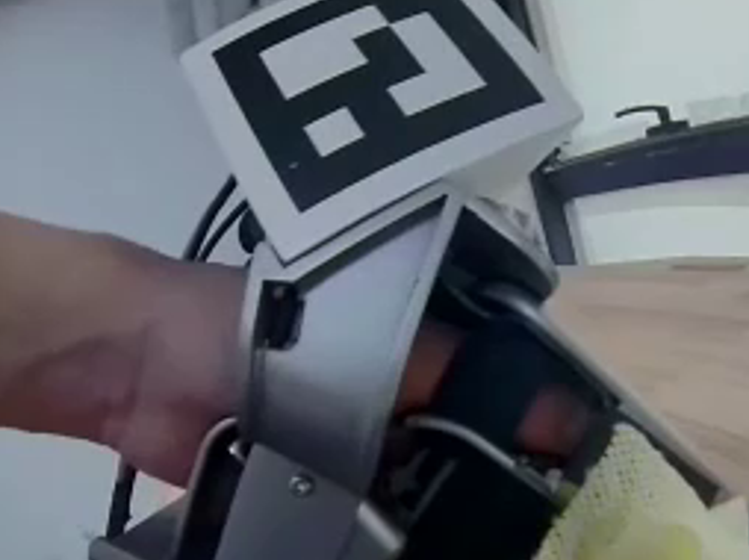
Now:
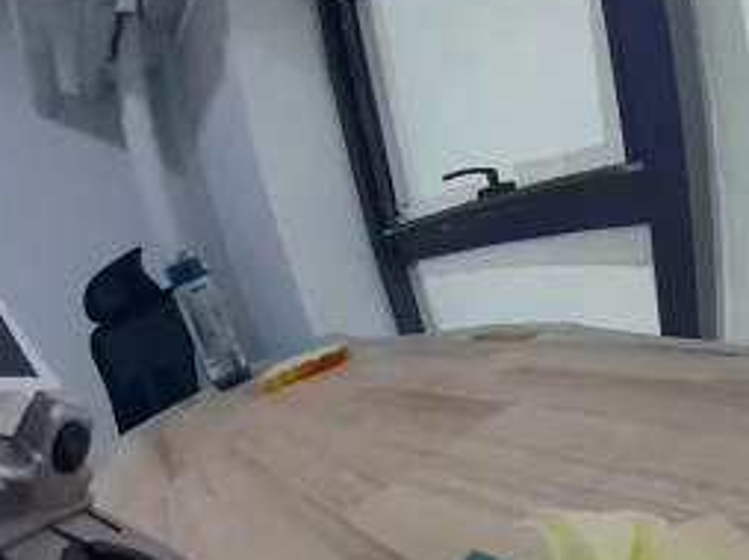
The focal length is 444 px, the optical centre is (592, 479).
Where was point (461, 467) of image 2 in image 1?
[748, 369]
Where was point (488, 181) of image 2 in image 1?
[658, 119]
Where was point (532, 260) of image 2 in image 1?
[703, 200]
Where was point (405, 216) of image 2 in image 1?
[565, 153]
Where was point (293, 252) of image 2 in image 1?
hidden
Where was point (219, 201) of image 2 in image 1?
hidden
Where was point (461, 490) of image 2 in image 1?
out of view
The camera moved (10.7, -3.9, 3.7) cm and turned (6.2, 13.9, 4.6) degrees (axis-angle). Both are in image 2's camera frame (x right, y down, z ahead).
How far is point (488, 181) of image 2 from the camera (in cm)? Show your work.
Same point in image 1: (658, 119)
Lens distortion: too large to triangulate
Estimated depth ~ 89.3 cm
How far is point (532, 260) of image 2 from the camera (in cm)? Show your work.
Same point in image 1: (703, 200)
Lens distortion: too large to triangulate
Estimated depth ~ 92.2 cm
